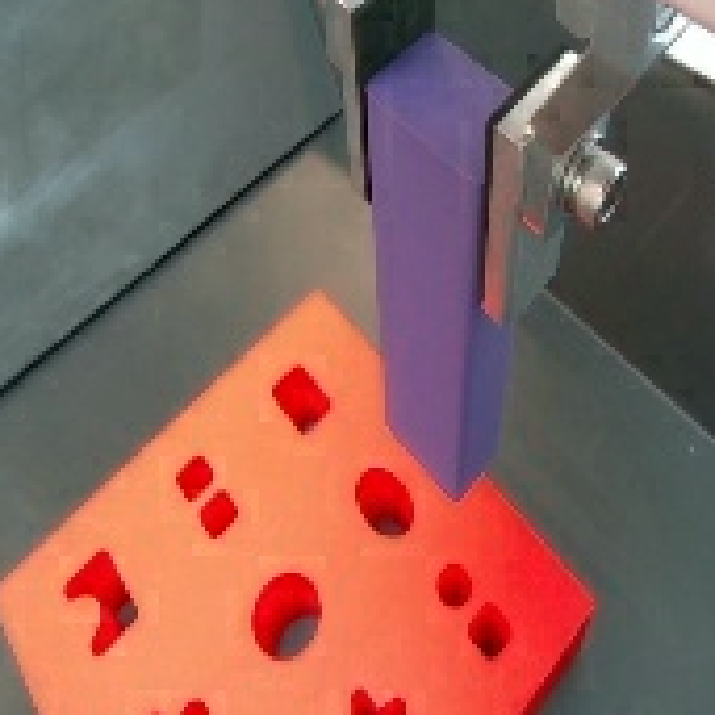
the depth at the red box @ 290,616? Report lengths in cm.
37.8 cm
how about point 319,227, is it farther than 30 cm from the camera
Yes
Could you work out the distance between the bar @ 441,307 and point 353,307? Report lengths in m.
0.345 m
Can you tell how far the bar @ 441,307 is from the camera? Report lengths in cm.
14.9 cm
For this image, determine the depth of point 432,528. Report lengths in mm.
351 mm
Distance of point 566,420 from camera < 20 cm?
No
